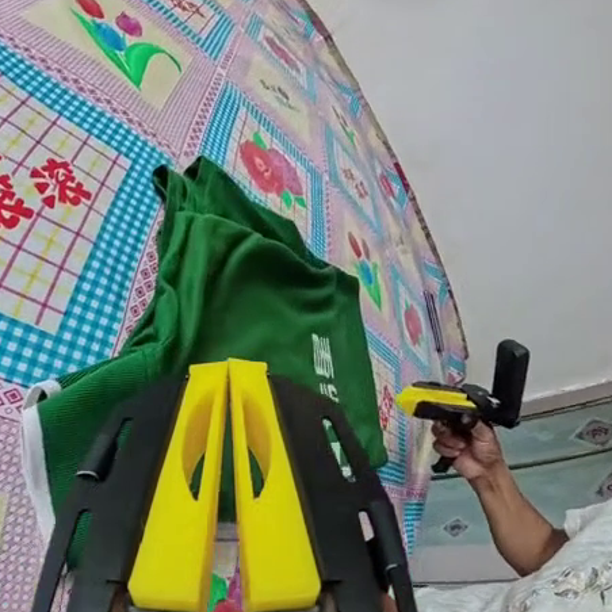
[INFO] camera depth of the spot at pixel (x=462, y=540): 2.36 meters
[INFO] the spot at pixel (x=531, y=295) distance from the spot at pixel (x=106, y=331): 1.46 meters
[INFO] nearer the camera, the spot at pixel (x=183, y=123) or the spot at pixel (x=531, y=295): the spot at pixel (x=183, y=123)
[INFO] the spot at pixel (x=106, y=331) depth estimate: 0.21 meters
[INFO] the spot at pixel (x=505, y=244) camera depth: 1.30 meters
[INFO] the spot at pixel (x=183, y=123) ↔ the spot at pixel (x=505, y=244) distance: 1.26 meters
